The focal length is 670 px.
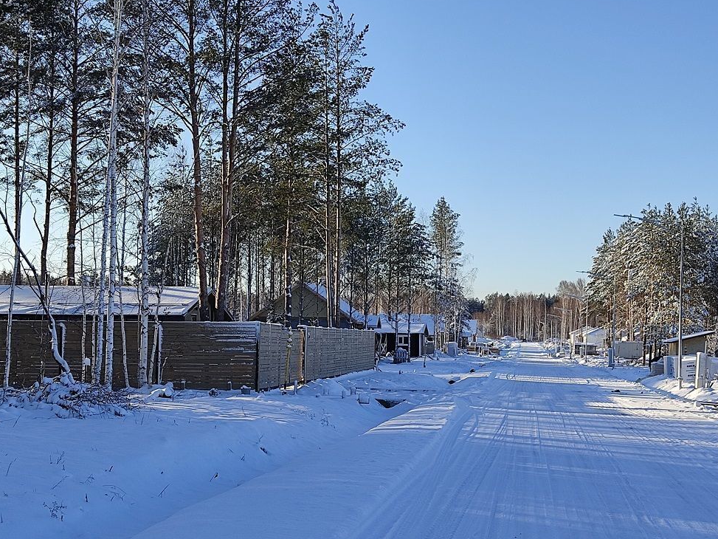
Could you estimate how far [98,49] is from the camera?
1892cm

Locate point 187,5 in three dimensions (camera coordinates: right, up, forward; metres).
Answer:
(-5.32, 8.16, 20.69)

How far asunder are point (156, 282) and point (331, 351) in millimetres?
19411

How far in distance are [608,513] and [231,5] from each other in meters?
18.6

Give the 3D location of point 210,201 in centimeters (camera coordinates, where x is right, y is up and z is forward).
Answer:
(-700, 321, 3147)

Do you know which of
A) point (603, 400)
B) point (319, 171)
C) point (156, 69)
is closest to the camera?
point (156, 69)

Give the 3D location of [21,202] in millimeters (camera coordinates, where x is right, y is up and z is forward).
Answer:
(-9271, 1831, 18197)

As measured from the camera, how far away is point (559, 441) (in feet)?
44.9

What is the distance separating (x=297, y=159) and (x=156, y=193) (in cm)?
879

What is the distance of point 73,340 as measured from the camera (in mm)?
20804

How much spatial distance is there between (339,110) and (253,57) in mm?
10600

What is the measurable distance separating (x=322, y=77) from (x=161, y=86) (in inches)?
310

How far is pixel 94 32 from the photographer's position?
754 inches

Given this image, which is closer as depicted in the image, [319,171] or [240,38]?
[240,38]

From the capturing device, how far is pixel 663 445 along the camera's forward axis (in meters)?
13.5

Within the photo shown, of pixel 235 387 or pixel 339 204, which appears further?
pixel 339 204

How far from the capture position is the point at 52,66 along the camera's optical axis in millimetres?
20706

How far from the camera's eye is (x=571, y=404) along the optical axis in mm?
22286

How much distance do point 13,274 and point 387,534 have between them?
1168 cm

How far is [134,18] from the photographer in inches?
760

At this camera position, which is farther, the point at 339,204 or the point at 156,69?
the point at 339,204

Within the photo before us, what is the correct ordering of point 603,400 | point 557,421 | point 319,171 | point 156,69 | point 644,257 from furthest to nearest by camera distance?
1. point 644,257
2. point 319,171
3. point 603,400
4. point 156,69
5. point 557,421

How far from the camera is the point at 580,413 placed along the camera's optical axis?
64.4ft
